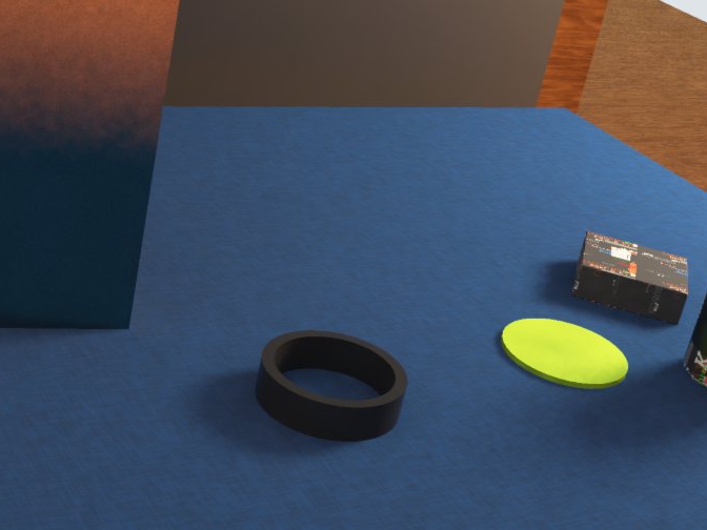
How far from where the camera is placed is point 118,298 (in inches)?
34.07

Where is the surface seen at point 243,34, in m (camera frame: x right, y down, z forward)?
(-0.108, -0.227, 1.347)

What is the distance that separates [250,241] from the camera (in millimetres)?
1038

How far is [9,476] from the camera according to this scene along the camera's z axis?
2.341 ft

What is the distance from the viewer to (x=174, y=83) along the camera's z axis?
1.33m

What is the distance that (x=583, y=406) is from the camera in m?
0.91

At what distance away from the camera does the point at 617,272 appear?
41.56 inches

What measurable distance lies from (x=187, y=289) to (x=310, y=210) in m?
0.20

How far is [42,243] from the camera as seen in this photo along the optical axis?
0.83 meters

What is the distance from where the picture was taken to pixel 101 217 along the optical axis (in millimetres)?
836

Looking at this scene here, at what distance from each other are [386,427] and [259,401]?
78mm

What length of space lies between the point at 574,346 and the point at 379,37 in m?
0.56

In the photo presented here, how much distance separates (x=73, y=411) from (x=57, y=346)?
0.07 metres

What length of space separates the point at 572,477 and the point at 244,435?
0.20 meters

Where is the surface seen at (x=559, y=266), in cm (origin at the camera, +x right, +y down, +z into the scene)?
(16.8, 0.1, 111.6)

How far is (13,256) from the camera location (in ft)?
2.72

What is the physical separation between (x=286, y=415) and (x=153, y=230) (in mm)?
264

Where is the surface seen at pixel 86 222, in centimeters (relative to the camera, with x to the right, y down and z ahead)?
(-16.2, -2.6, 83.4)
